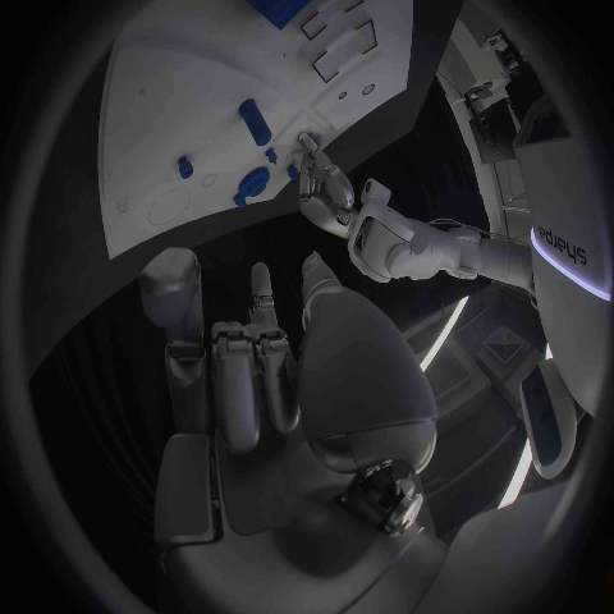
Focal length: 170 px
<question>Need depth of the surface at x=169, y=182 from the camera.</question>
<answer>5.5 inches.</answer>
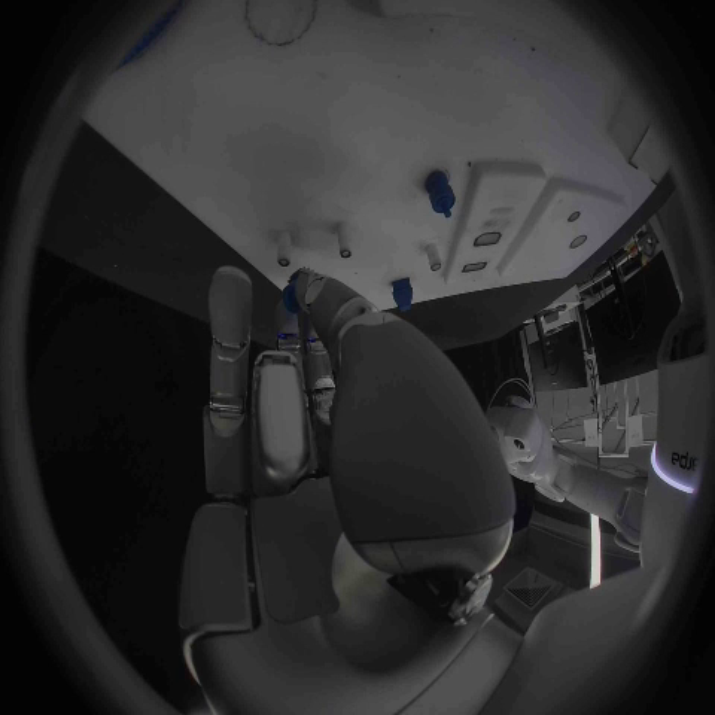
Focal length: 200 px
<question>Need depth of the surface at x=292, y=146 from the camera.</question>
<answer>2.7 inches.</answer>
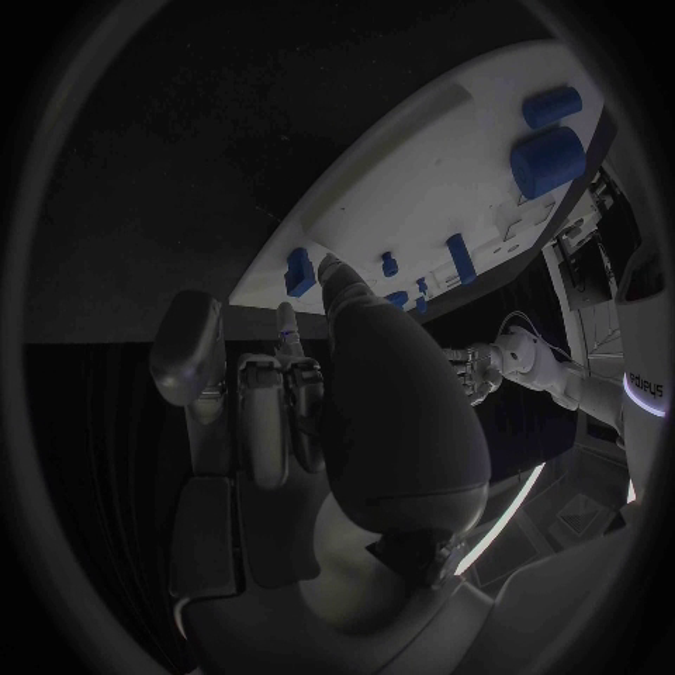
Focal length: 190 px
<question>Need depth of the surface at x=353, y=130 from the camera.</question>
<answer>3.1 inches.</answer>
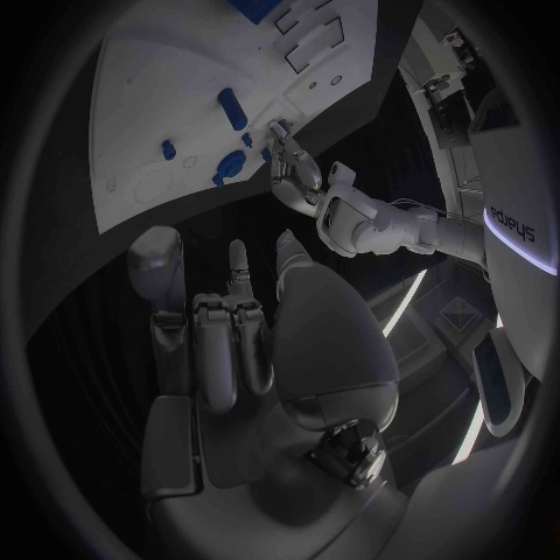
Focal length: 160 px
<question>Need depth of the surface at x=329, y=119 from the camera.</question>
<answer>12.9 inches.</answer>
